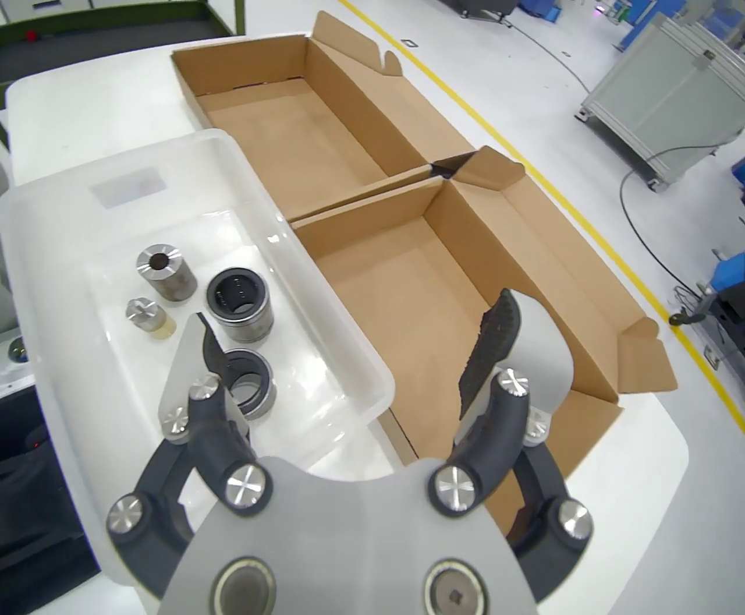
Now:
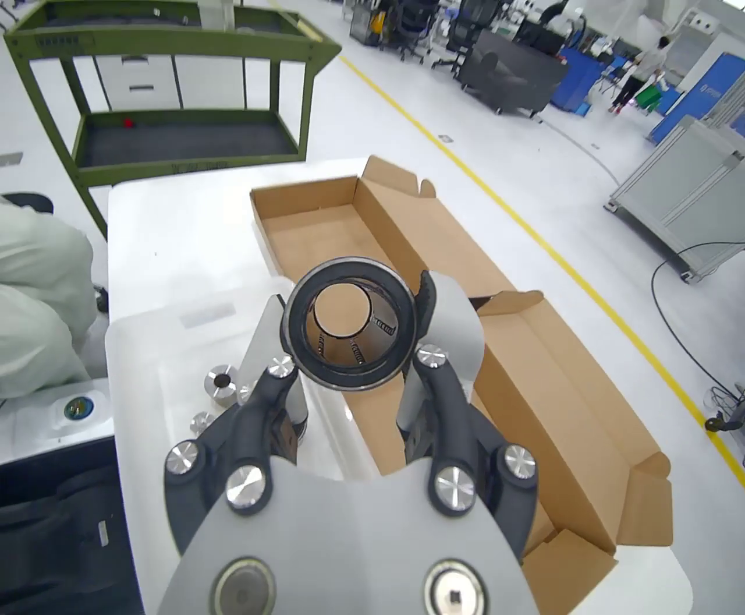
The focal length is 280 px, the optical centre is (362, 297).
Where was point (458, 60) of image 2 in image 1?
out of view
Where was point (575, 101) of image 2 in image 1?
[545, 4]
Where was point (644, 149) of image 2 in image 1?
[614, 58]
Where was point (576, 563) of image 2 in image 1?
[580, 415]
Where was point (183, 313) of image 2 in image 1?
[95, 182]
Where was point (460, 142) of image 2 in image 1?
[425, 47]
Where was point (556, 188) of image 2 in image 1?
[527, 97]
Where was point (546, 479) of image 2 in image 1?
hidden
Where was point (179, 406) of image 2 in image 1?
[118, 305]
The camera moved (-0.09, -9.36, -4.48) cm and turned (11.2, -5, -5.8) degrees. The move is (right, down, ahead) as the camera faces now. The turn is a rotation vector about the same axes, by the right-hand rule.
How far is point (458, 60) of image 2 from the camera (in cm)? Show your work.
In image 1: out of view, so can't triangulate
Estimated depth ≈ 368.9 cm
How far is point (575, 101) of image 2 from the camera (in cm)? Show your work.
In image 1: (545, 4)
Lens distortion: too large to triangulate
Estimated depth ≈ 388.2 cm
